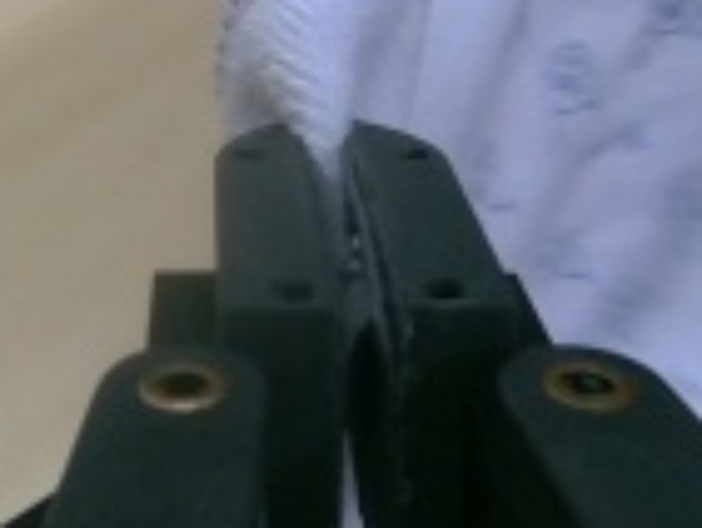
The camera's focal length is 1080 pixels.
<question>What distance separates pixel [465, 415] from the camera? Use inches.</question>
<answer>3.2 inches.</answer>
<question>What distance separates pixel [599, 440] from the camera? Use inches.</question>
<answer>2.7 inches.</answer>
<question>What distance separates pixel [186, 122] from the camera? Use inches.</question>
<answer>15.8 inches.</answer>
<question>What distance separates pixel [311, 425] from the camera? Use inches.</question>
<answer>3.2 inches.</answer>
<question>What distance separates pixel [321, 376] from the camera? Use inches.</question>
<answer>3.2 inches.</answer>
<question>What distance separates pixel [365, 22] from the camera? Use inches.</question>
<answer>5.2 inches.</answer>
